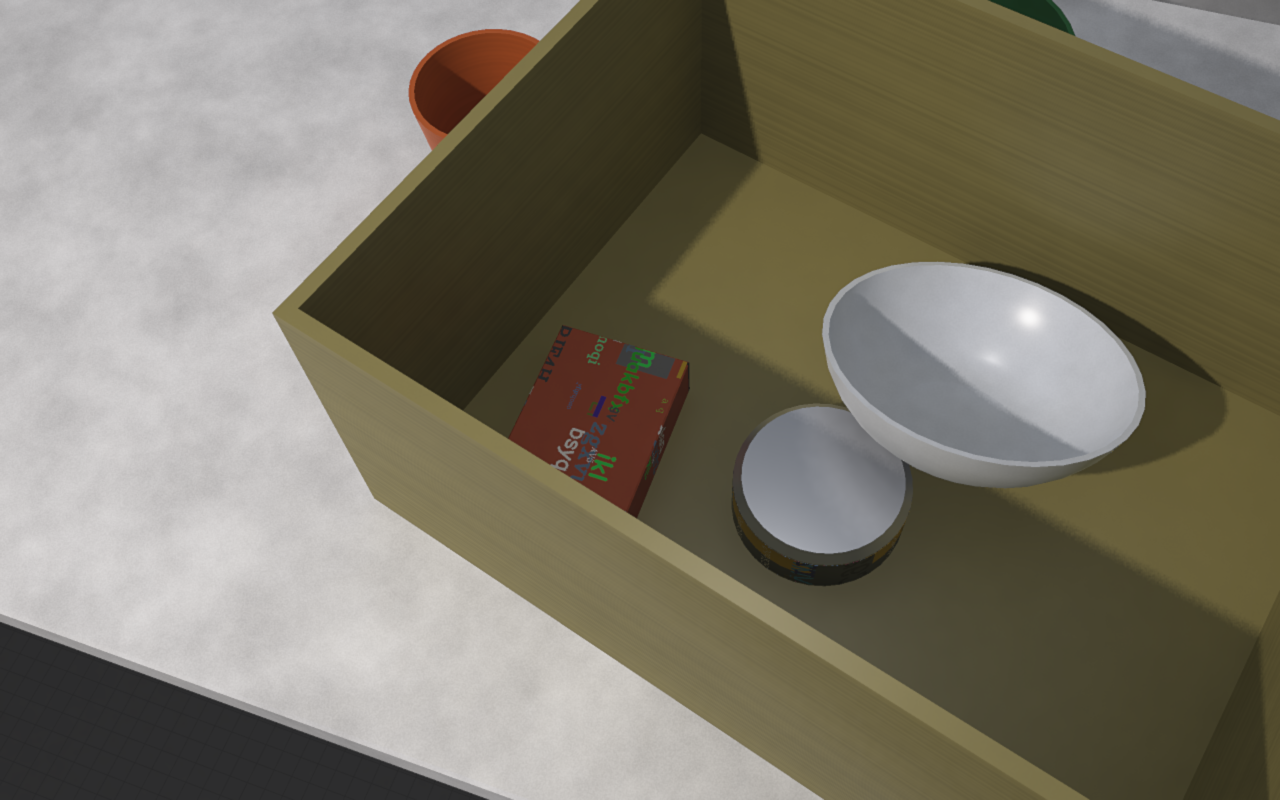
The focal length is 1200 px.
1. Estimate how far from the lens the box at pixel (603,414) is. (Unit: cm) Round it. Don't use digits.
sixty centimetres
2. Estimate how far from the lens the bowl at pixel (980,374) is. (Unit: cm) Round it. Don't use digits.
sixty-two centimetres
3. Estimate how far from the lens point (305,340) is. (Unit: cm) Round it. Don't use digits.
forty-seven centimetres
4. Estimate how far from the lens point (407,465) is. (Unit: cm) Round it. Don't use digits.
fifty-two centimetres
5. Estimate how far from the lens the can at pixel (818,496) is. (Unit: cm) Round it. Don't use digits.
fifty-six centimetres
